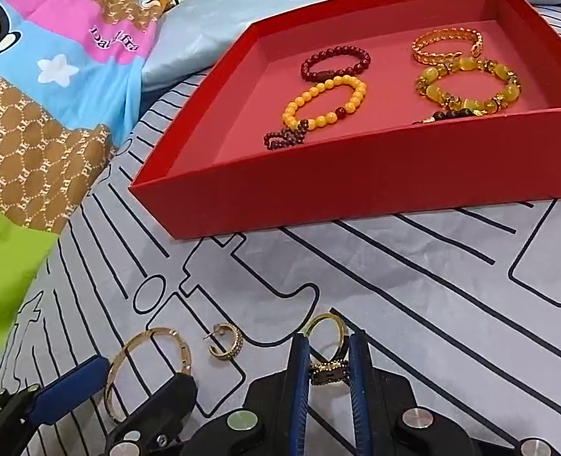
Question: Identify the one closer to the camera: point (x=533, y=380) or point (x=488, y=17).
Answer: Point (x=533, y=380)

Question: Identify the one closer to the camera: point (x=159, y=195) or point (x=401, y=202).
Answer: Point (x=401, y=202)

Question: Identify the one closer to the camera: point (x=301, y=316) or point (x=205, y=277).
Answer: Point (x=301, y=316)

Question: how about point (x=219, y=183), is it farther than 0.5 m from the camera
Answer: No

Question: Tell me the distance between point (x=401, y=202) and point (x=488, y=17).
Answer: Approximately 0.247 m

